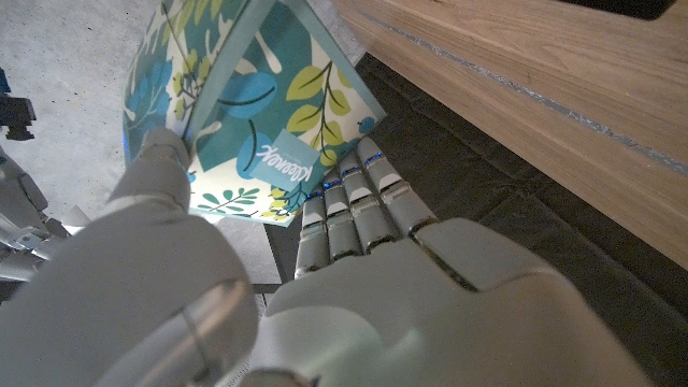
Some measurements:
At what distance from the camera does the spot at 433,112 appear? [inches] Digits only.
29.7

Who is nearer to the camera, the spot at 554,176 or the spot at 474,134?
spot at 554,176

How far is the spot at 542,49 from me, looking through this camera? [inches] Digits only.
11.2

Along the viewing direction, how far away is the spot at 568,212? [inches] Digits only.
19.9

What's the camera depth reading for the spot at 614,79? [inches] Digits only.
9.5

camera to the spot at 462,203 distance pls
[inches] Digits only.
24.9

